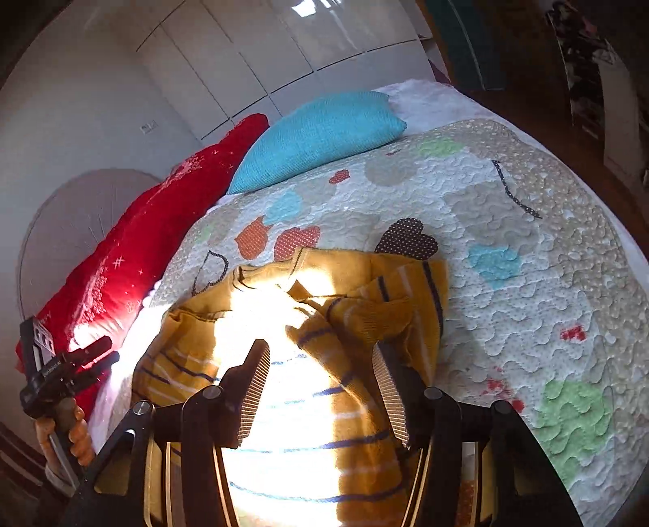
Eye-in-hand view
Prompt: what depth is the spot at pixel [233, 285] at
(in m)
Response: ~0.362 m.

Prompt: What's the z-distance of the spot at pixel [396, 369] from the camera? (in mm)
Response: ~91 mm.

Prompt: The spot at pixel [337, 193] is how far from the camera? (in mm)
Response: ~408 mm.

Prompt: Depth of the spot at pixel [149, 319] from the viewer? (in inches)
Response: ~18.9 in.

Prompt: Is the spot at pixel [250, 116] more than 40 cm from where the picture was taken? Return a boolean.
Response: True

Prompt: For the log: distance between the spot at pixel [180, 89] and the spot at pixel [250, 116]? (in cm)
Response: ~135.1 cm.

